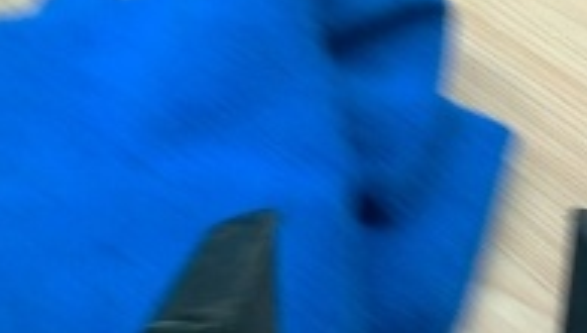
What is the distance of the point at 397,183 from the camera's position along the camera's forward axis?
0.176 m

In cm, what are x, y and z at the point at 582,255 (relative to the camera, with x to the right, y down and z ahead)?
(4.1, 1.3, 8.9)

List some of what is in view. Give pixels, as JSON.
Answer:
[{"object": "cloth", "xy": [183, 143]}]

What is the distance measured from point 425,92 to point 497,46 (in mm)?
64

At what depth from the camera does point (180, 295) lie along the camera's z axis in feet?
0.257

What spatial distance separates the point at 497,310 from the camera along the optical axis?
0.165 metres

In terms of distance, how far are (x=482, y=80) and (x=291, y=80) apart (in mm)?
82

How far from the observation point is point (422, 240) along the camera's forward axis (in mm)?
173

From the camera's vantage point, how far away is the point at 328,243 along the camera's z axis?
14.6 cm

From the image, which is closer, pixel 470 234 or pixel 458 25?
pixel 470 234

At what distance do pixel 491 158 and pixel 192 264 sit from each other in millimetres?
124

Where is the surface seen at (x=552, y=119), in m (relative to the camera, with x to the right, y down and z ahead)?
(0.083, -0.015, 0.205)

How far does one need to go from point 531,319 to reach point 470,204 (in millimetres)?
36

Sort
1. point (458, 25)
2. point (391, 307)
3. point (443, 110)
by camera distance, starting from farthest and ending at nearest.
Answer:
point (458, 25), point (443, 110), point (391, 307)

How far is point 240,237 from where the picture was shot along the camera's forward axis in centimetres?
9.6

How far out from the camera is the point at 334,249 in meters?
0.147

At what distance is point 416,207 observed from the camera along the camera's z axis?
0.178 meters

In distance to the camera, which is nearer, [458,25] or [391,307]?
[391,307]
